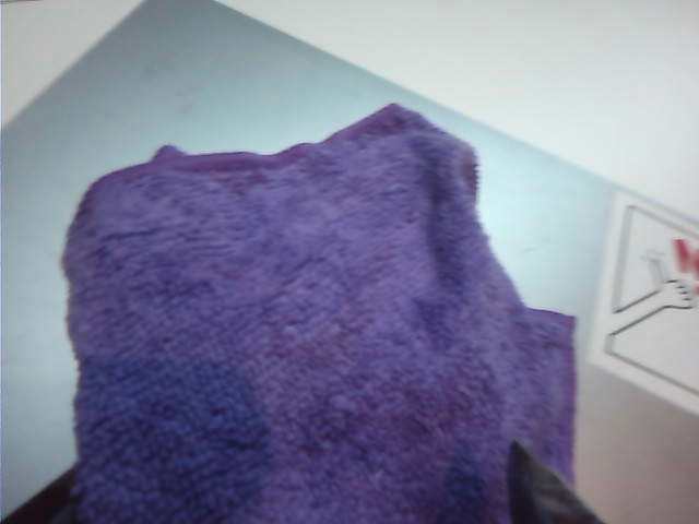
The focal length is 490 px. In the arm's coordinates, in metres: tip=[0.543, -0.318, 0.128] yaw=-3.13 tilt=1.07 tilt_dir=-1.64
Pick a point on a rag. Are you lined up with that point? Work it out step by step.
Rag: at (305, 350)
Spot straight below the gripper: (307, 468)
Error right in the picture ~ -0.002 m
Error up in the picture ~ 0.025 m
Picture right, in the arm's axes = (cos(yaw), sin(yaw)) = (cos(-3.13), sin(-3.13)) = (-1.000, -0.012)
Picture up, in the arm's axes = (-sin(yaw), cos(yaw)) = (0.012, -1.000)
Move = error right * picture right + error up * picture up = -0.002 * (-1.000, -0.012) + 0.025 * (0.012, -1.000) = (0.002, -0.025) m
Goal = tip + move = (0.543, -0.318) + (0.002, -0.025) = (0.545, -0.343) m
Distance to move = sqrt(0.002**2 + (-0.025)**2) = 0.025 m
Lined up (within 0.02 m)? 0.025 >= 0.02, so no
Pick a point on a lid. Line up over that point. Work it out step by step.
Lid: at (176, 87)
Spot straight below the gripper: (307, 468)
Error right in the picture ~ -0.061 m
Error up in the picture ~ 0.150 m
Picture right, in the arm's axes = (cos(yaw), sin(yaw)) = (cos(-3.13), sin(-3.13)) = (-1.000, -0.012)
Picture up, in the arm's axes = (-sin(yaw), cos(yaw)) = (0.012, -1.000)
Move = error right * picture right + error up * picture up = -0.061 * (-1.000, -0.012) + 0.150 * (0.012, -1.000) = (0.063, -0.149) m
Goal = tip + move = (0.543, -0.318) + (0.063, -0.149) = (0.606, -0.467) m
Distance to move = sqrt(0.063**2 + (-0.149)**2) = 0.162 m
Already lined up (within 0.02 m)? 0.162 >= 0.02, so no
